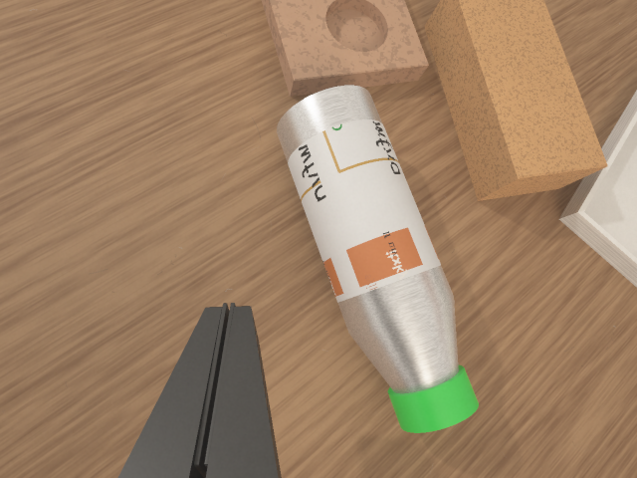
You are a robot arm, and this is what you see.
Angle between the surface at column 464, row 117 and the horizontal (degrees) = 90
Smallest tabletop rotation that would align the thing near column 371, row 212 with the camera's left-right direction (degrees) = 70
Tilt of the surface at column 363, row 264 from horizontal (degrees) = 39
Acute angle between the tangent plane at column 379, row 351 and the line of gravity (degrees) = 26
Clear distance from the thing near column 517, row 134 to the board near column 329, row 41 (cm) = 1.3
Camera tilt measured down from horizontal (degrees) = 71
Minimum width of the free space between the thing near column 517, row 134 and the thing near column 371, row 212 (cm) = 5.0
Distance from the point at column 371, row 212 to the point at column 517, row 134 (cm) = 8.8
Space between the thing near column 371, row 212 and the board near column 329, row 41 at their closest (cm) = 2.4
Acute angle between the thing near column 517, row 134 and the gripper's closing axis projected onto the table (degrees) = 79
